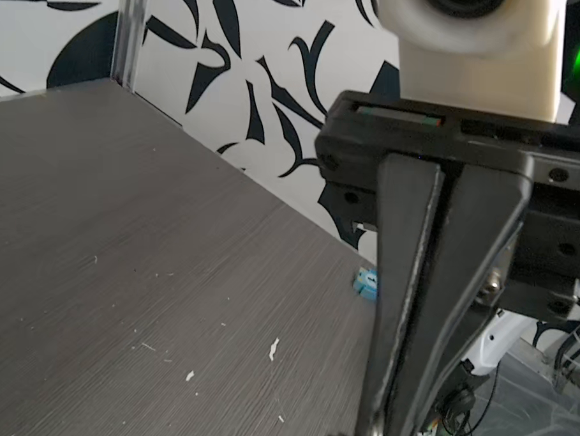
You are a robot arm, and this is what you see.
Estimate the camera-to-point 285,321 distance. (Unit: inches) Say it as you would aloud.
twenty-four inches
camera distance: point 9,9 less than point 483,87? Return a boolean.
false
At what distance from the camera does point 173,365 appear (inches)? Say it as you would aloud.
twenty inches
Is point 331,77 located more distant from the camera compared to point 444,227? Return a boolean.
true
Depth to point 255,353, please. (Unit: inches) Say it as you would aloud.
twenty-two inches
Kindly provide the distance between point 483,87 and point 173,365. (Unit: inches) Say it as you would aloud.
nineteen inches
